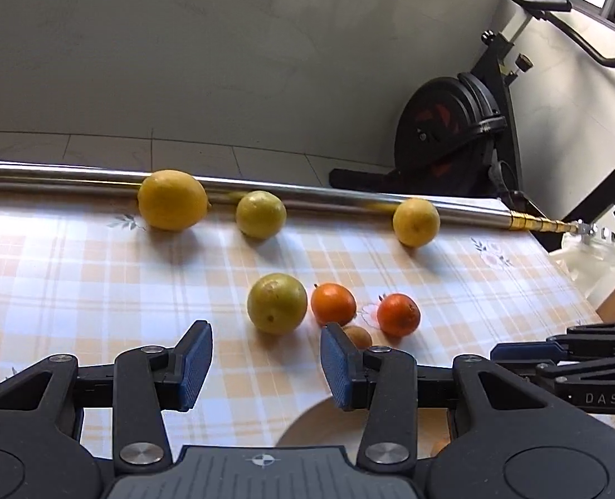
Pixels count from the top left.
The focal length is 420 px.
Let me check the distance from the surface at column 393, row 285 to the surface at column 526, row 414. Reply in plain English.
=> The vector from the surface at column 393, row 285 to the surface at column 526, row 414 has a length of 35.5 centimeters.
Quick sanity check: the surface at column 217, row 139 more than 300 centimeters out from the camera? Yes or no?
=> no
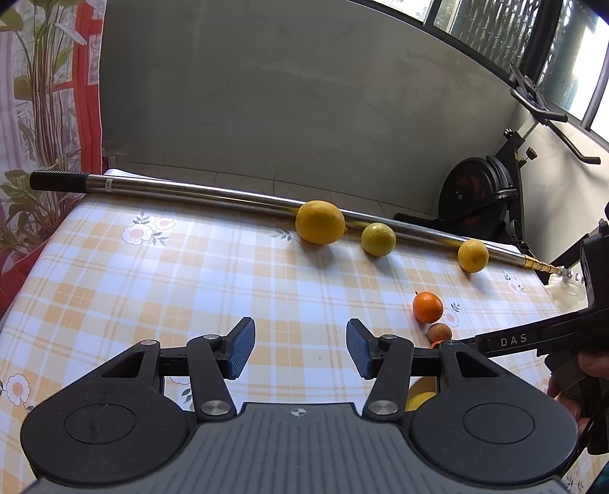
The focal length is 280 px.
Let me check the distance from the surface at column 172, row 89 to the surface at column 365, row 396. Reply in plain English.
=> The vector from the surface at column 172, row 89 to the surface at column 365, row 396 has a length of 136.9 centimeters.
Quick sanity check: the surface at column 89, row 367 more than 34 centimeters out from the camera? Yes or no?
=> no
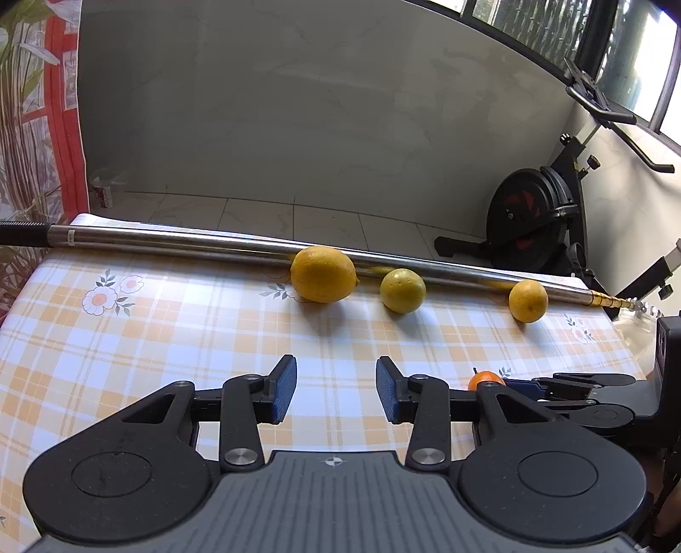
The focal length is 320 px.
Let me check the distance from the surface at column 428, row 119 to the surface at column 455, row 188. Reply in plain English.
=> The vector from the surface at column 428, row 119 to the surface at column 455, row 188 has a length of 37.1 centimeters.
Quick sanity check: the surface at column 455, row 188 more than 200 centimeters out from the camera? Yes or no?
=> no
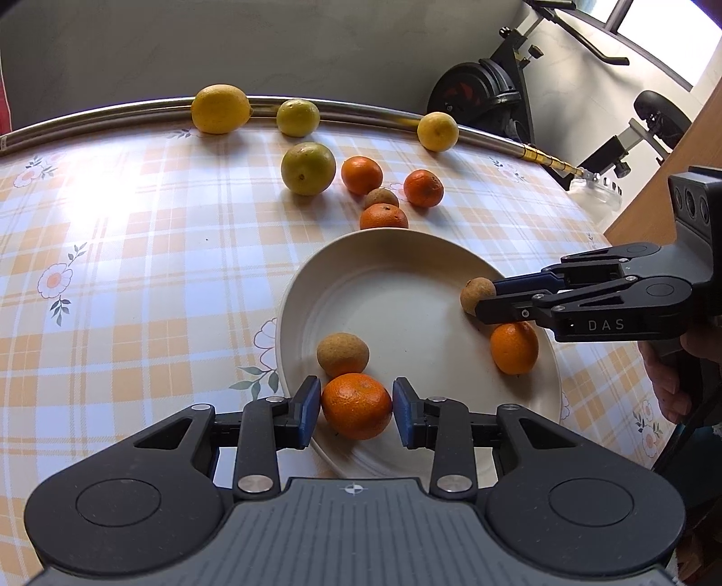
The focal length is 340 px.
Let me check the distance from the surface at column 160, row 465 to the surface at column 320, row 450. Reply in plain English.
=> The vector from the surface at column 160, row 465 to the surface at column 320, row 450 has a length of 8.6 centimeters.
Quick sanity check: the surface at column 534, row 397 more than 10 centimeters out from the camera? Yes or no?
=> yes
